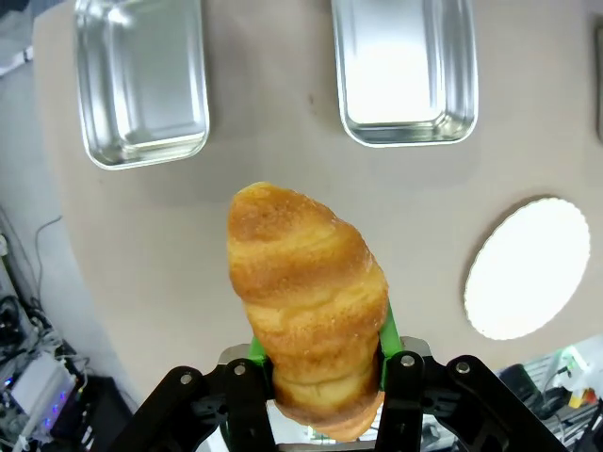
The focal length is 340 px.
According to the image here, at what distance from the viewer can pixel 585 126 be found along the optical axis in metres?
0.325

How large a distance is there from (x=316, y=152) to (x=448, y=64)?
16.3 cm

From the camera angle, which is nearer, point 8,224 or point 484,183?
point 484,183

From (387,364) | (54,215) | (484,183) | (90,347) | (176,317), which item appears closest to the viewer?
(387,364)

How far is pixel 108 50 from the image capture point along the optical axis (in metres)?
0.279

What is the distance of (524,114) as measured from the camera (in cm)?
32.3

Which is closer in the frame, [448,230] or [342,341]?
[342,341]

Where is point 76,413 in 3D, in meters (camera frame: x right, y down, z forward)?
(-1.301, 1.059, 1.470)

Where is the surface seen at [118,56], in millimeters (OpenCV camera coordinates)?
(-190, -181, 286)

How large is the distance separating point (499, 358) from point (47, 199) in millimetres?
1685

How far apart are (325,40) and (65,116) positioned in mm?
299

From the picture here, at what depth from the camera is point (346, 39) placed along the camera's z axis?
0.949 ft

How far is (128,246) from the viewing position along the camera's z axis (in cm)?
37.6

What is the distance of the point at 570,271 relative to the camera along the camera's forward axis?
397 millimetres

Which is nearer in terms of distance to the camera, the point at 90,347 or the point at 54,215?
the point at 54,215

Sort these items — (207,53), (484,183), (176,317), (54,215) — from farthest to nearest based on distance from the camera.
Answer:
(54,215), (176,317), (484,183), (207,53)

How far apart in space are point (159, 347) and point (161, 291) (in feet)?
0.335

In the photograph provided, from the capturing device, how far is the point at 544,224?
0.366 m

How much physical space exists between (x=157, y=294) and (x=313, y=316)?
35.6 cm

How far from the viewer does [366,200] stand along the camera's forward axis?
362 millimetres

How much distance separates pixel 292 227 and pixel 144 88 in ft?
0.958

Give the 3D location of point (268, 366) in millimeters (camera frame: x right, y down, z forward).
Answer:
(-12, 48, 114)

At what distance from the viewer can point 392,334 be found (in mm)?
114
